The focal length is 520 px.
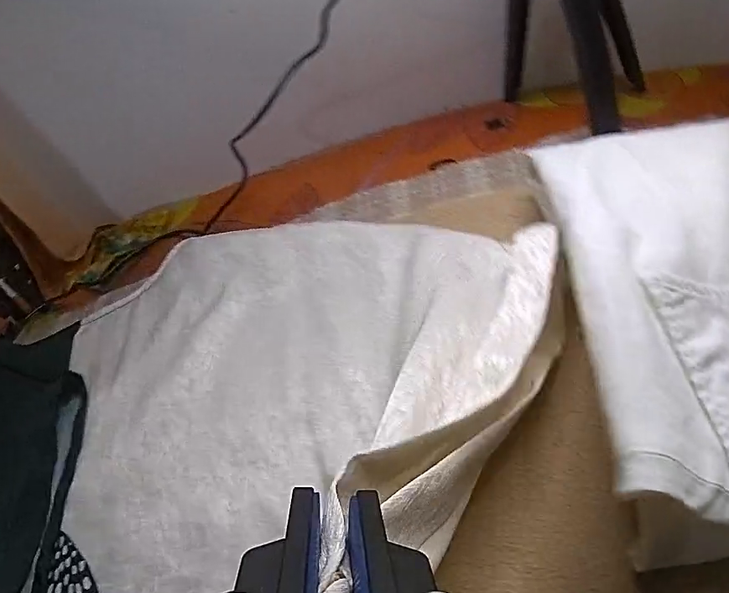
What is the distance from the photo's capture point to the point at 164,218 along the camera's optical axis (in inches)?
14.66

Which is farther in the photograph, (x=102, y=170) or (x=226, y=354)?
(x=102, y=170)

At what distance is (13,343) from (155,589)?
0.283 m

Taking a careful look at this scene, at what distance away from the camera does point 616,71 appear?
0.286 m

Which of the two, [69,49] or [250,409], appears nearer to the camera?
[250,409]

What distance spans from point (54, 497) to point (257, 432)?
0.435ft

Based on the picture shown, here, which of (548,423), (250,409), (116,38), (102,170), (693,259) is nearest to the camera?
(693,259)

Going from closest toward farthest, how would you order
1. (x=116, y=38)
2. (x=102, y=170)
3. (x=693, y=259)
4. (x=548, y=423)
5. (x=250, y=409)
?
(x=693, y=259) < (x=548, y=423) < (x=250, y=409) < (x=116, y=38) < (x=102, y=170)

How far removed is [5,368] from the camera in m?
0.325

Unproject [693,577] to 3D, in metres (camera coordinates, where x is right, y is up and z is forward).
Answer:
(0.095, -0.073, 0.106)

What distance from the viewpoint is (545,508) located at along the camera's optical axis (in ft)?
0.452

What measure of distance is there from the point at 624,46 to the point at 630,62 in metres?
0.015

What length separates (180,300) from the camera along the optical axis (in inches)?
11.21

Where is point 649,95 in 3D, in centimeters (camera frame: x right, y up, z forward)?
(19.1, 14.2, 28.8)

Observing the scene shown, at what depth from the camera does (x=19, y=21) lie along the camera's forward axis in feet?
0.844

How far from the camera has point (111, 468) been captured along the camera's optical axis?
0.714ft

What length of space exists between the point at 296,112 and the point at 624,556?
310 mm

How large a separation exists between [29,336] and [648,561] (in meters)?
0.427

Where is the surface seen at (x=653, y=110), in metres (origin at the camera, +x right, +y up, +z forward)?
(0.186, 0.126, 0.279)

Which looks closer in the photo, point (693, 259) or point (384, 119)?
point (693, 259)

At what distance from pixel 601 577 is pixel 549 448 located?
4.5 centimetres

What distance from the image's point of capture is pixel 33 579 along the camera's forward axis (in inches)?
7.46

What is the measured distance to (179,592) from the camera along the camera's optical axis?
16.0 cm
